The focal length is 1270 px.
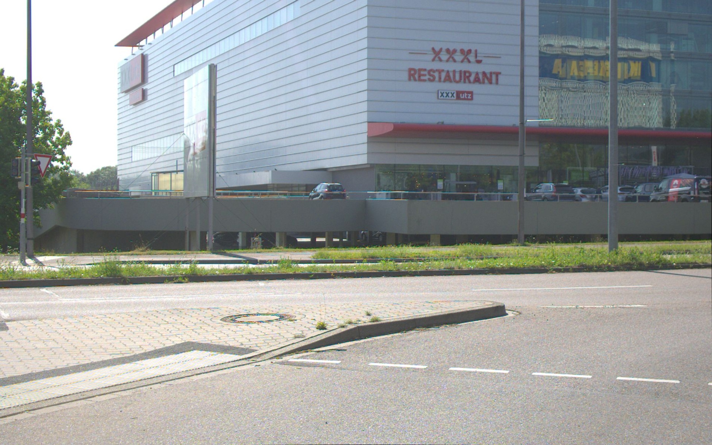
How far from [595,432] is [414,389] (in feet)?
6.38

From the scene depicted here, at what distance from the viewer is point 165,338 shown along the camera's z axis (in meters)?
12.1

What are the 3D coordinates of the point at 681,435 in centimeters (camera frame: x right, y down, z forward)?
(210, 138, 815)

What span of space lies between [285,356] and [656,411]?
3.66 m

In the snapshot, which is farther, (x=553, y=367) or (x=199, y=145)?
(x=199, y=145)

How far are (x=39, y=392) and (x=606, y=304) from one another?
8.83 meters

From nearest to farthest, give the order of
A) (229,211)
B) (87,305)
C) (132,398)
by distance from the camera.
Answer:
(132,398)
(87,305)
(229,211)

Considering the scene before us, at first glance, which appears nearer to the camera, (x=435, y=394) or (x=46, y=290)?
(x=435, y=394)

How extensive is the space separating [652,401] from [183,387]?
3526 millimetres

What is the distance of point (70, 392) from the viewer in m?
9.34

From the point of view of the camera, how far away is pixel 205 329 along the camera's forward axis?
1258 cm

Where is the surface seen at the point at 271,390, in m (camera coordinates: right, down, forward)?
(-0.62, 1.29, 9.56)

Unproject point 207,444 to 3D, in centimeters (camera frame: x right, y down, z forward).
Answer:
(-88, 135, 762)

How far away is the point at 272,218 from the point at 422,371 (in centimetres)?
3968

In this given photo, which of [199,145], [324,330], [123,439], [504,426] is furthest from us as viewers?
[199,145]

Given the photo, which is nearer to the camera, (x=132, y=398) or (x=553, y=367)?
(x=132, y=398)

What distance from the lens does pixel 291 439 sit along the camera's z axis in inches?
304

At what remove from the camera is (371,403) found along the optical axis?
9078 millimetres

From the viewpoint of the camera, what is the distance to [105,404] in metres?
8.97

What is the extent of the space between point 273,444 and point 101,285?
43.9 feet

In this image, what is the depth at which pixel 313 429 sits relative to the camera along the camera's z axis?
7993mm

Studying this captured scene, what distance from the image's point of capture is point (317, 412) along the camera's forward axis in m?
8.72

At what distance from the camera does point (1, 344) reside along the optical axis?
38.5 ft
